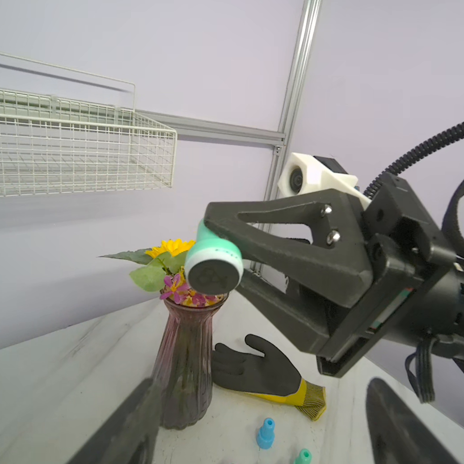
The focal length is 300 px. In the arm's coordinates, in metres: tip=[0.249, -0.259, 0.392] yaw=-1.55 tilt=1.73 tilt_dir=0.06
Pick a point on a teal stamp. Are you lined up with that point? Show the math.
Teal stamp: pixel (214, 267)
Where the gripper would land if lowered vertically: below the picture
Error right in the picture ≈ -0.027 m
Error up in the picture ≈ 0.045 m
Picture right, in the arm's axes = (cos(yaw), sin(yaw)) = (cos(-1.55), sin(-1.55)) = (0.021, -1.000)
Picture up, in the arm's axes = (-sin(yaw), cos(yaw)) = (1.000, 0.021)
Move = error right * picture right + error up * picture up = -0.027 * (0.021, -1.000) + 0.045 * (1.000, 0.021) = (0.044, 0.028) m
Goal = tip + move = (0.249, -0.259) + (0.044, 0.028) = (0.293, -0.231) m
Length of the move = sqrt(0.044^2 + 0.028^2) = 0.052 m
Lined up (within 0.02 m)? 0.052 >= 0.02, so no
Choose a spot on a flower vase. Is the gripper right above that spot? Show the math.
Flower vase: pixel (186, 365)
Where the gripper would land if lowered vertically: below the picture
Error right in the picture ≈ -0.065 m
Error up in the picture ≈ 0.281 m
Picture right, in the arm's axes = (cos(yaw), sin(yaw)) = (cos(-1.55), sin(-1.55)) = (0.021, -1.000)
Picture up, in the arm's axes = (-sin(yaw), cos(yaw)) = (1.000, 0.021)
Move = error right * picture right + error up * picture up = -0.065 * (0.021, -1.000) + 0.281 * (1.000, 0.021) = (0.280, 0.071) m
Goal = tip + move = (0.249, -0.259) + (0.280, 0.071) = (0.529, -0.188) m
Length of the move = sqrt(0.280^2 + 0.071^2) = 0.289 m
Lined up (within 0.02 m)? 0.289 >= 0.02, so no
